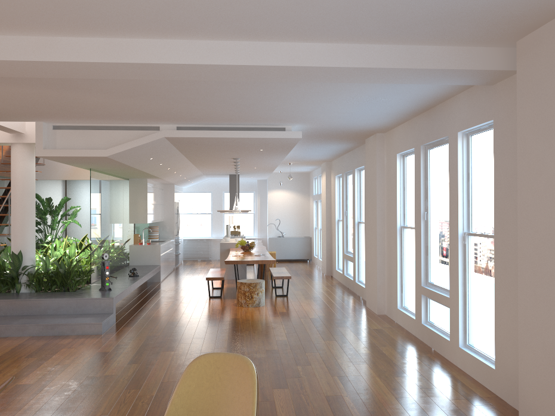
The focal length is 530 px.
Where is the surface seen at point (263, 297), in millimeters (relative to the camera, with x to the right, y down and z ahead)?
(-229, 1465, 8671)

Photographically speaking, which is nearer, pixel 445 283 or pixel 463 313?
pixel 463 313

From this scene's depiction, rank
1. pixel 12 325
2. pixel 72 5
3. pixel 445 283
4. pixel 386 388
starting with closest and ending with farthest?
pixel 72 5 < pixel 386 388 < pixel 445 283 < pixel 12 325

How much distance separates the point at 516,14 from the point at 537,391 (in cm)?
251

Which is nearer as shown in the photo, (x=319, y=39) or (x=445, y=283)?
(x=319, y=39)

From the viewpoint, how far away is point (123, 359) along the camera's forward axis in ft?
18.4

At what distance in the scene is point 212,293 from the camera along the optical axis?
9.95 metres

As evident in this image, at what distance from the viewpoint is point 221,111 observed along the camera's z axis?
6.13 metres

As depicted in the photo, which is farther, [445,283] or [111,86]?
[445,283]

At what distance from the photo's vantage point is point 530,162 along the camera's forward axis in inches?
144

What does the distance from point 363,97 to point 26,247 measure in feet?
18.2

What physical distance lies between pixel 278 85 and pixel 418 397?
2.97 metres

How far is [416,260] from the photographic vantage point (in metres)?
6.47

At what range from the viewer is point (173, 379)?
16.2 ft

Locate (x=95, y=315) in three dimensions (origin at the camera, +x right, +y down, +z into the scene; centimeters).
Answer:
(-246, 146, 722)

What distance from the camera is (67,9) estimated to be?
324cm

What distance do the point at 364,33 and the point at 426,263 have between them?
342cm

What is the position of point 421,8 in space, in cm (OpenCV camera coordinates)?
(88, -122, 321)

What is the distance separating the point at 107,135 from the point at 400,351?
14.9ft

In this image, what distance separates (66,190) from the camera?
40.0ft

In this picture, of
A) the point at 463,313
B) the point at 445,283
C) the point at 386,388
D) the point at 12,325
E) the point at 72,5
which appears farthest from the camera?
the point at 12,325

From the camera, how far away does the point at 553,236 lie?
3400mm

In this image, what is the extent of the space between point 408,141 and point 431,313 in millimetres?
2170
